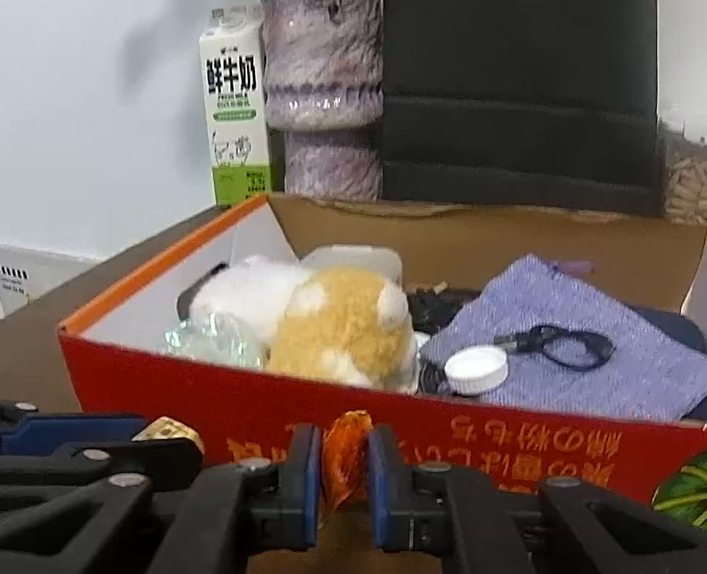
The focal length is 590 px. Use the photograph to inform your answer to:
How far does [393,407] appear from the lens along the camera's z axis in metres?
0.201

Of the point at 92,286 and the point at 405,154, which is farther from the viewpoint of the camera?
the point at 405,154

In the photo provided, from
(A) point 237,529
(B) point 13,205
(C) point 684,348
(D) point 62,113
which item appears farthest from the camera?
(B) point 13,205

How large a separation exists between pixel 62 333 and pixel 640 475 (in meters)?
0.248

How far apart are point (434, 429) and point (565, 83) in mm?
385

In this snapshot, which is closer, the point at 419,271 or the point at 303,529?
the point at 303,529

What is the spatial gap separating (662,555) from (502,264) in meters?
0.357

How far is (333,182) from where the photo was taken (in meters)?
0.613

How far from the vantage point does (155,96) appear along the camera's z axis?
80.8 cm

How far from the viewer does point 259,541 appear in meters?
0.087

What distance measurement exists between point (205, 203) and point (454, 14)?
485 mm

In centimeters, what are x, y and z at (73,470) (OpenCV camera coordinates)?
(-6.7, 4.4, 12.6)

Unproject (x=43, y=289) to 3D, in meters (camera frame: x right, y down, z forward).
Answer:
(-0.642, 0.002, 1.106)

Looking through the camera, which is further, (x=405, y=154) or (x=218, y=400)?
(x=405, y=154)

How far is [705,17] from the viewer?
0.477 meters

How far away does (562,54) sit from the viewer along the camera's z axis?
461 mm

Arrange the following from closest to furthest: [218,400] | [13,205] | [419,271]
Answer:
[218,400], [419,271], [13,205]

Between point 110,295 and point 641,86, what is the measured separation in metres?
0.433

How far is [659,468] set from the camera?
0.179 meters

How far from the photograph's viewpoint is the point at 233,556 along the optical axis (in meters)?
0.070

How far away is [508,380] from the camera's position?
0.270 meters

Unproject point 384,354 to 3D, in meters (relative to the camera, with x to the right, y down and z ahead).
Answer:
(0.014, 0.031, 0.270)

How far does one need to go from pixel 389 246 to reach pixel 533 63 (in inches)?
8.56
